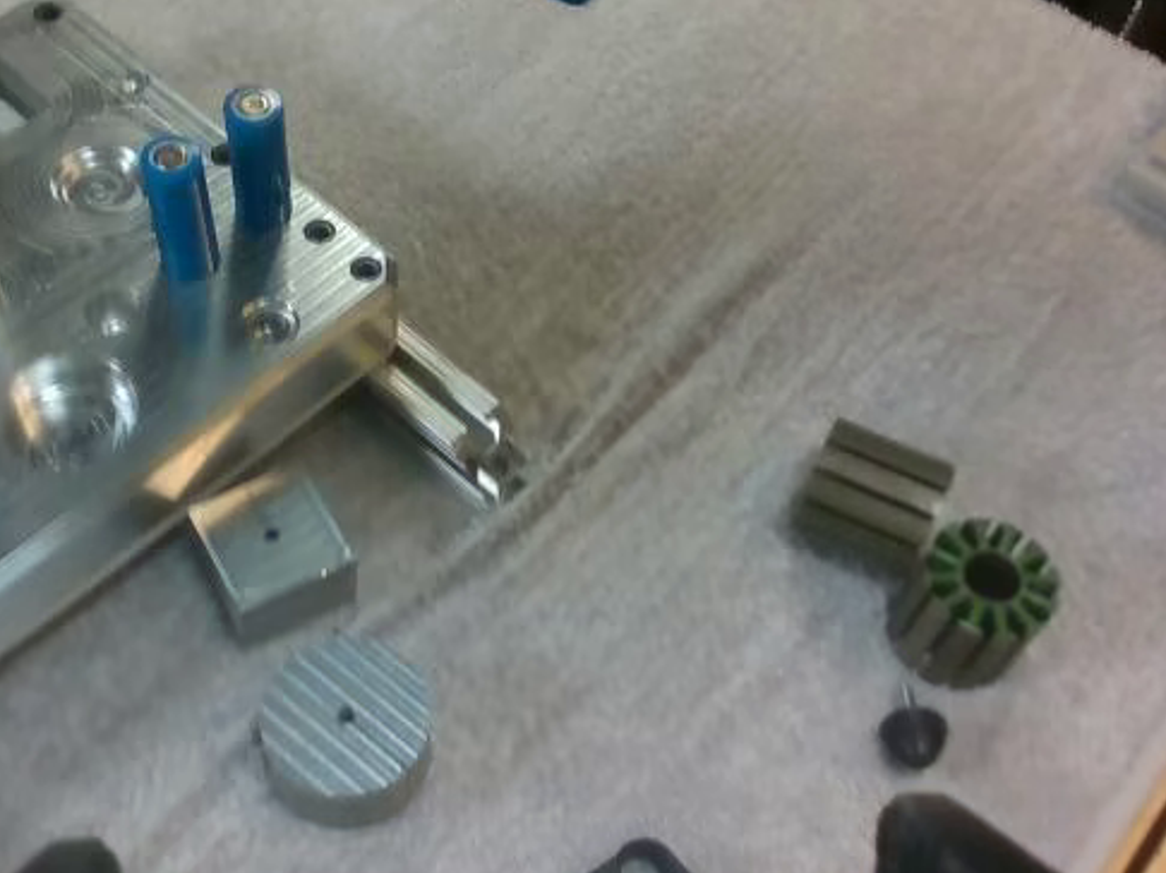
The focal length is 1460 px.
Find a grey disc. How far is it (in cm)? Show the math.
Location: (344, 727)
Edge pixels: (344, 636), (344, 826)
Size in the image = 826 - 636 = 190 px
Physical size ~ 5.4 cm
Depth = focal length * physical size / size in the image = 1460 * 5.4 / 190 = 41.5 cm
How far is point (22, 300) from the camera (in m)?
0.456
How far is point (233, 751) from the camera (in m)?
0.441
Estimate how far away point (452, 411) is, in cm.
48.7
